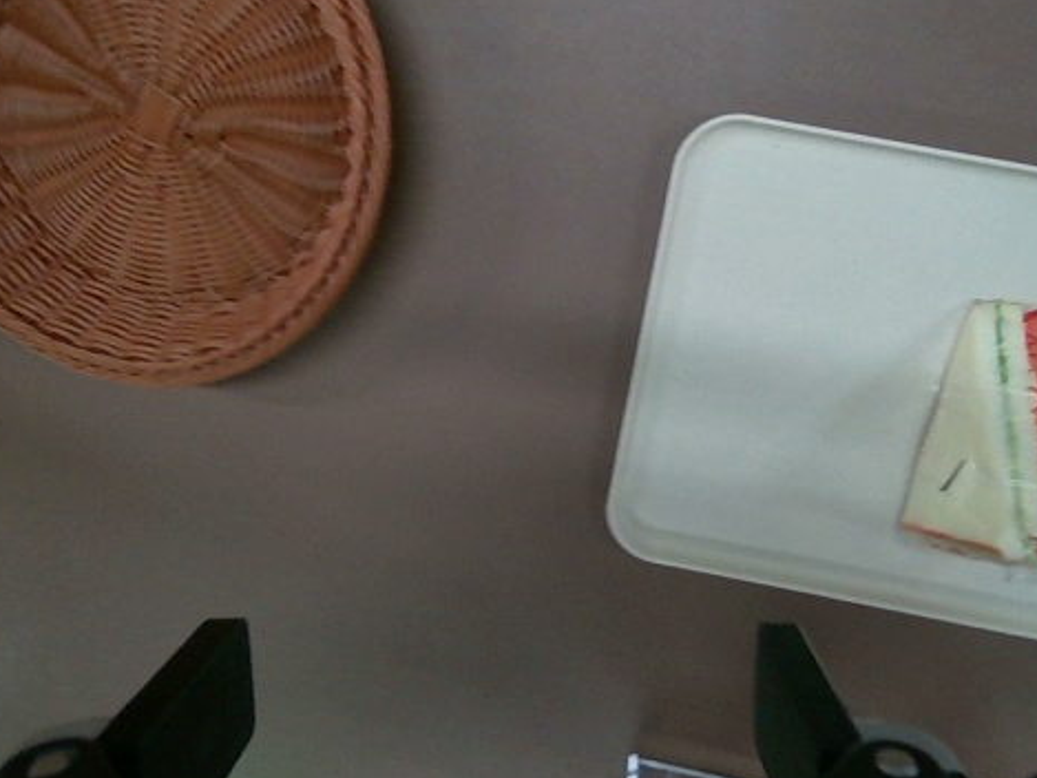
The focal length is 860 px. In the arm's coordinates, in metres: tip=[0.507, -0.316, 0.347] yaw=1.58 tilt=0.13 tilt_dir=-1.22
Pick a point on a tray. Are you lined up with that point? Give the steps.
Tray: at (825, 257)
Spot straight below the gripper: (620, 323)
Offset right in the image ≈ 0.114 m
Offset up in the image ≈ 0.038 m
Image right, in the arm's axes = (cos(yaw), sin(yaw)) = (cos(1.58), sin(1.58)) = (-0.009, 1.000)
Image up, in the arm's axes = (-sin(yaw), cos(yaw)) = (-1.000, -0.009)
Move = offset right × image right + offset up × image up = 0.114 × (-0.009, 1.000) + 0.038 × (-1.000, -0.009) = (-0.039, 0.114) m
Target = tip + move = (0.507, -0.316) + (-0.039, 0.114) = (0.468, -0.202) m
Length of the move = √((-0.039)² + 0.114²) = 0.120 m
Lined up (within 0.02 m)? 0.120 ≥ 0.02, so no
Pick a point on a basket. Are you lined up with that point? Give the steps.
Basket: at (133, 107)
Spot straight below the gripper: (620, 323)
Offset right in the image ≈ -0.275 m
Offset up in the image ≈ 0.127 m
Image right, in the arm's axes = (cos(yaw), sin(yaw)) = (cos(1.58), sin(1.58)) = (-0.009, 1.000)
Image up, in the arm's axes = (-sin(yaw), cos(yaw)) = (-1.000, -0.009)
Move = offset right × image right + offset up × image up = -0.275 × (-0.009, 1.000) + 0.127 × (-1.000, -0.009) = (-0.125, -0.276) m
Target = tip + move = (0.507, -0.316) + (-0.125, -0.276) = (0.382, -0.592) m
Length of the move = √((-0.125)² + (-0.276)²) = 0.303 m
Lined up (within 0.02 m)? 0.303 ≥ 0.02, so no
